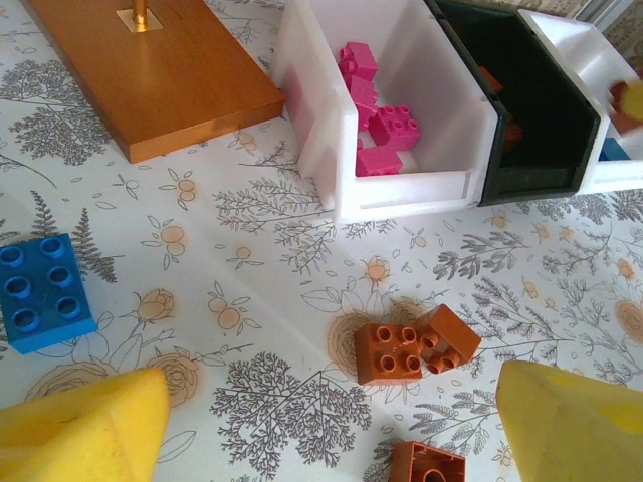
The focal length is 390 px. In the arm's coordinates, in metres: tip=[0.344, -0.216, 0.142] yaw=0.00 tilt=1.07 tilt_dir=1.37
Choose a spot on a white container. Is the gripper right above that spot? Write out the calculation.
White container: pixel (423, 74)
Where the gripper would land: (247, 442)
Gap right in the image: about 0.105 m
Gap up in the image: about 0.261 m
Image right, in the arm's axes = (cos(yaw), sin(yaw)) = (cos(0.00), sin(0.00)) = (1.000, 0.000)
Image up, in the arm's axes = (-sin(yaw), cos(yaw)) = (0.000, 1.000)
Move = gap right * image right + gap up * image up = 0.105 * (1.000, 0.000) + 0.261 * (0.000, 1.000) = (0.105, 0.261) m
New position = tip + move = (0.344, -0.216) + (0.105, 0.261) = (0.449, 0.045) m
Length of the move = sqrt(0.105^2 + 0.261^2) = 0.281 m
Lined up (within 0.02 m)? 0.281 >= 0.02, so no
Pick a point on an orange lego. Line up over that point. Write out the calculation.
Orange lego: pixel (387, 348)
Where the gripper would land: (247, 442)
Gap right in the image: about 0.071 m
Gap up in the image: about 0.047 m
Image right, in the arm's axes = (cos(yaw), sin(yaw)) = (cos(0.00), sin(0.00)) = (1.000, 0.000)
Image up, in the arm's axes = (-sin(yaw), cos(yaw)) = (0.000, 1.000)
Move = gap right * image right + gap up * image up = 0.071 * (1.000, 0.000) + 0.047 * (0.000, 1.000) = (0.071, 0.047) m
New position = tip + move = (0.344, -0.216) + (0.071, 0.047) = (0.415, -0.169) m
Length of the move = sqrt(0.071^2 + 0.047^2) = 0.085 m
Lined up to begin with (within 0.02 m)? 0.085 >= 0.02, so no
